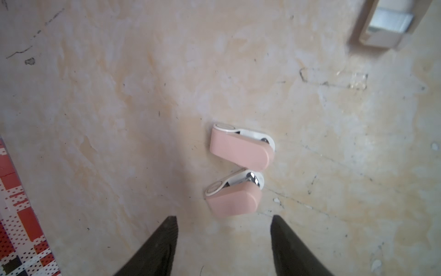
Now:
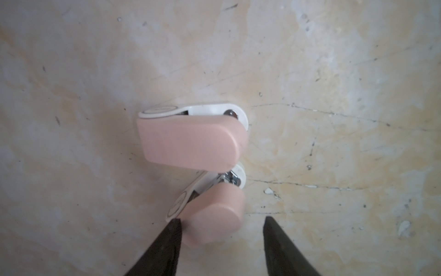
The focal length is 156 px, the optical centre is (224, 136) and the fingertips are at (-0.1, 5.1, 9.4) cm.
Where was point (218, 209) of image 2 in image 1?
[246, 195]
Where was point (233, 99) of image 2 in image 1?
[268, 132]
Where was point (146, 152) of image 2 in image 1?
[213, 148]
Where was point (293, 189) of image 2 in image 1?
[294, 205]
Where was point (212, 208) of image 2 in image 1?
[242, 193]
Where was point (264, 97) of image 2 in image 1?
[288, 136]
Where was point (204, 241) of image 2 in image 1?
[228, 216]
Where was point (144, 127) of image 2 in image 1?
[218, 134]
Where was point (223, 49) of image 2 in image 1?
[270, 102]
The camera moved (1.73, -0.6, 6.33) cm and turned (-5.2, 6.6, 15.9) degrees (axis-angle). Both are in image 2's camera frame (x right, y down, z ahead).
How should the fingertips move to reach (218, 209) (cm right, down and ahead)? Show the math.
In image 1: (246, 195)
Lens distortion: small
With the camera's turn undone = (246, 195) rotated by (5.2, -6.6, -15.9) degrees = (240, 173)
Shift in y = 173 - 209 = -36 px
Pixels from centre = 173 - 136 = 37 px
Depth = (focal length * move down - pixels from centre * move ahead) / shift = (156 * (-0.6) - 37 * 6.33) / (-36) = (-93.6 - 234.21) / (-36) = -327.81 / (-36) = 9.1 cm
Right of the camera: about -0.3 cm
Down from the camera: about 4.0 cm
From the fingertips = (right, down, depth) - fingertips = (-0.3, 4.0, 9.1) - (-0.1, 5.1, 9.4) = (-0.2, -1.1, -0.3) cm
If I closed now, would that point be between the fingertips? maybe
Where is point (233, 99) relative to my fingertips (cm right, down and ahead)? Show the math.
In image 1: (268, 132)
Lens distortion: small, but non-square pixels can throw off triangulation
Estimated depth: about 10.5 cm
Right of the camera: about 0.6 cm
Down from the camera: about -2.3 cm
From the fingertips = (right, down, depth) - fingertips = (0.6, -2.3, 10.5) - (-0.1, 5.1, 9.4) = (0.7, -7.4, 1.1) cm
If I closed now, would that point be between the fingertips? no
